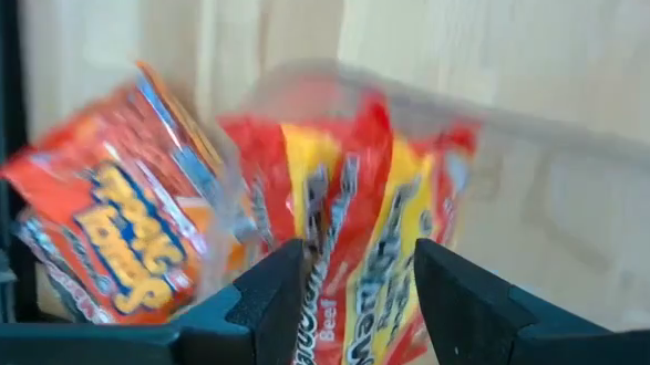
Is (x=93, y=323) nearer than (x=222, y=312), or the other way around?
(x=222, y=312)

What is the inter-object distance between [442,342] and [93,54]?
0.316 metres

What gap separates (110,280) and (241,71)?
0.160 metres

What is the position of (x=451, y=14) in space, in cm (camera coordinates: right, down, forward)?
(7.8, -10.3, 22.1)

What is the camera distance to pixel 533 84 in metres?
0.217

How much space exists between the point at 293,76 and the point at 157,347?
23.0 cm

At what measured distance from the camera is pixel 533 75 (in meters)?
0.217

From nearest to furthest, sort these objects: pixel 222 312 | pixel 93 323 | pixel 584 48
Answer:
1. pixel 222 312
2. pixel 584 48
3. pixel 93 323

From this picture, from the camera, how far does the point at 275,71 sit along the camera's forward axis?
24.9cm

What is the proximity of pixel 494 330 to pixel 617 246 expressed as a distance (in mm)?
219

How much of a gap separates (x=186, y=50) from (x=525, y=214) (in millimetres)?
259

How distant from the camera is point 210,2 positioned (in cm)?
25.1

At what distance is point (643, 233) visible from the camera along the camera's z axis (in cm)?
21.6

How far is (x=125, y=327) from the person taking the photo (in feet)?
0.117

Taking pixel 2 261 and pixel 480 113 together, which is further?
pixel 2 261

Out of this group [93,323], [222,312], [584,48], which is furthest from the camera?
[93,323]

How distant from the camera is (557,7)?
0.208 metres

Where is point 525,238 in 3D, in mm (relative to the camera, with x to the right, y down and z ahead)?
(130, 36, 231)

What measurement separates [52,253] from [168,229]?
10.3cm

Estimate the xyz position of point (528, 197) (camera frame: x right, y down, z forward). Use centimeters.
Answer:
(12.9, 1.0, 22.6)

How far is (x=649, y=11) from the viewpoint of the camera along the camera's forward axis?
20.0 centimetres

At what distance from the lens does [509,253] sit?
235mm

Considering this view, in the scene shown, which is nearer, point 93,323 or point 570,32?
point 570,32
